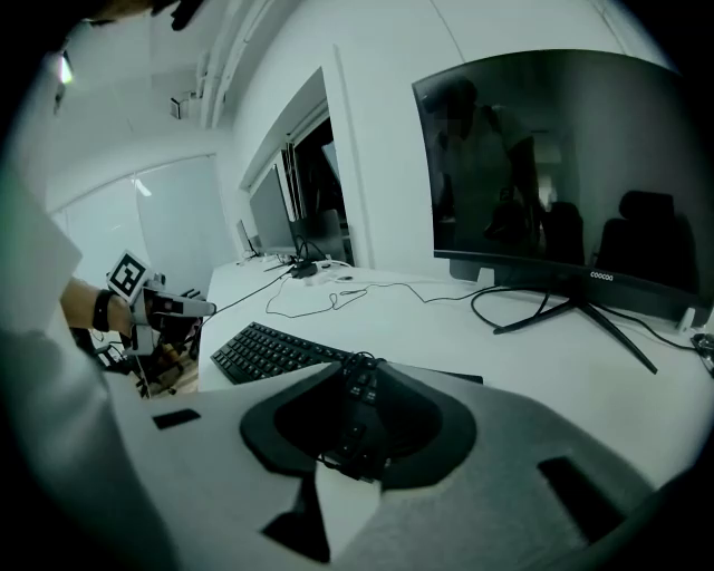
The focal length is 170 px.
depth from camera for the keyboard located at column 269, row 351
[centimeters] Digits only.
24.6
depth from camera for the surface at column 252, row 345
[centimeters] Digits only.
26.8
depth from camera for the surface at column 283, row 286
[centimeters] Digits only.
63.9
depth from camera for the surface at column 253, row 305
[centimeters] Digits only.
50.9
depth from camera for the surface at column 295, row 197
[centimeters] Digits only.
131.3
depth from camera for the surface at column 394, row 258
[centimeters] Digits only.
65.5
